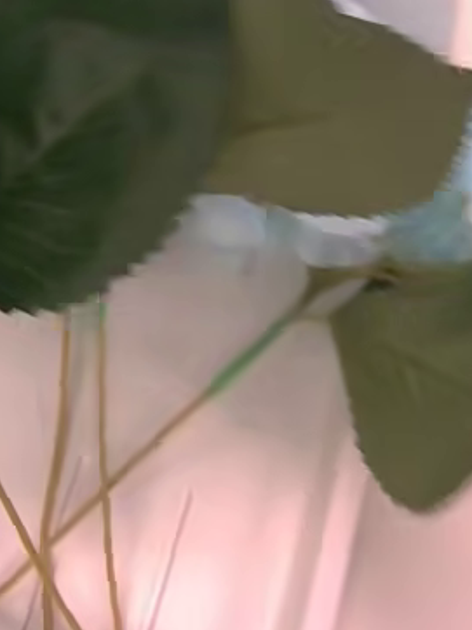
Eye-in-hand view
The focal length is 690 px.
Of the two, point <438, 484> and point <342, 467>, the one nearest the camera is point <438, 484>.
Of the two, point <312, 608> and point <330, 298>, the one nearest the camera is point <312, 608>.
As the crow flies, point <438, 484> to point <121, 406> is 6.1 in.
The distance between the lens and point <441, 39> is 11.3 in.
